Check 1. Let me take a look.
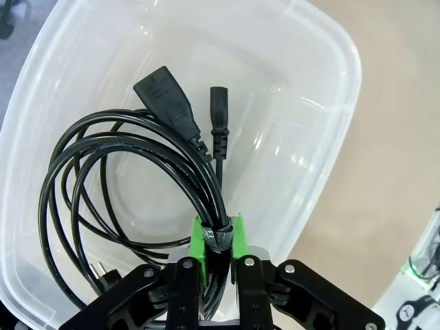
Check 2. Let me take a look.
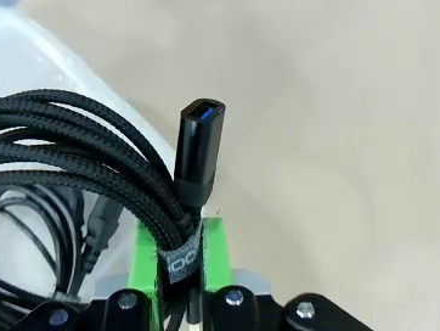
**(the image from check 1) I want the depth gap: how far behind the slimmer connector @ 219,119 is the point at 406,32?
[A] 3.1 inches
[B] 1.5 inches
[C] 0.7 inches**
B

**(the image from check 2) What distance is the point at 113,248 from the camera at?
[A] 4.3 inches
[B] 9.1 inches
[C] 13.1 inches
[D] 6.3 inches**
C

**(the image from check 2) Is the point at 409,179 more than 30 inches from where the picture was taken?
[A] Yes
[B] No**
B

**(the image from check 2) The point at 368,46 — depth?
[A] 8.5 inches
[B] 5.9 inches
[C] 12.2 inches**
C

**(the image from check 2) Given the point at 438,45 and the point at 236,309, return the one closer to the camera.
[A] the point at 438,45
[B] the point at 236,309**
B

